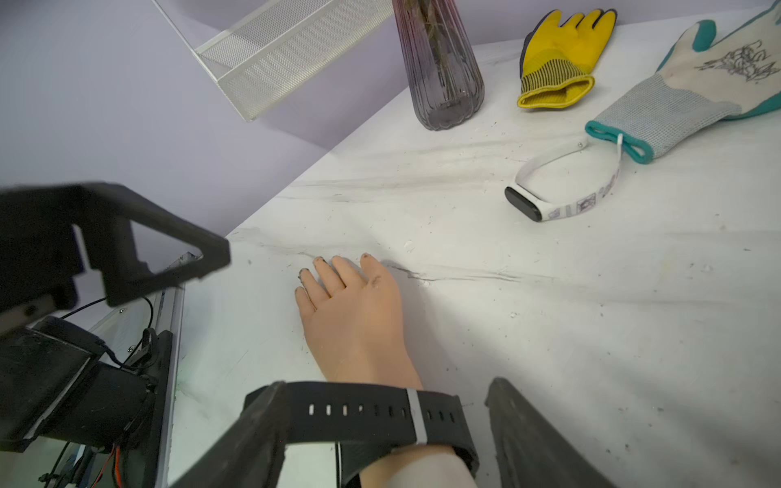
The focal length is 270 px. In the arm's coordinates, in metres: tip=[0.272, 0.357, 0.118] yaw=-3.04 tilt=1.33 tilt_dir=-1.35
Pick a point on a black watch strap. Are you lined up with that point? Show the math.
Black watch strap: pixel (375, 419)
Where the gripper would land, going straight down: (422, 427)
Gap right in the image ≈ -0.015 m
Gap up in the image ≈ 0.001 m
Image right, in the arm's axes = (cos(yaw), sin(yaw)) = (cos(-3.04), sin(-3.04)) = (-0.995, -0.101)
Image up, in the arm's axes = (-sin(yaw), cos(yaw)) = (0.101, -0.995)
Move = gap right × image right + gap up × image up = -0.015 × (-0.995, -0.101) + 0.001 × (0.101, -0.995) = (0.015, 0.001) m
Target = tip + move = (0.272, 0.357) + (0.015, 0.001) = (0.287, 0.358) m
Distance to move = √(0.015² + 0.001²) = 0.015 m
Lined up (within 0.02 m)? 0.015 < 0.02, so yes
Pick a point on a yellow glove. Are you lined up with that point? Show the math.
Yellow glove: pixel (562, 51)
Where the gripper would land, going straight down: (422, 427)
Gap right in the image ≈ 0.215 m
Gap up in the image ≈ 0.370 m
Image right, in the arm's axes = (cos(yaw), sin(yaw)) = (cos(-3.04), sin(-3.04)) = (-0.995, -0.101)
Image up, in the arm's axes = (-sin(yaw), cos(yaw)) = (0.101, -0.995)
Move = gap right × image right + gap up × image up = 0.215 × (-0.995, -0.101) + 0.370 × (0.101, -0.995) = (-0.177, -0.390) m
Target = tip + move = (0.272, 0.357) + (-0.177, -0.390) = (0.095, -0.033) m
Distance to move = √((-0.177)² + (-0.390)²) = 0.428 m
Lined up (within 0.02 m)? 0.428 ≥ 0.02, so no
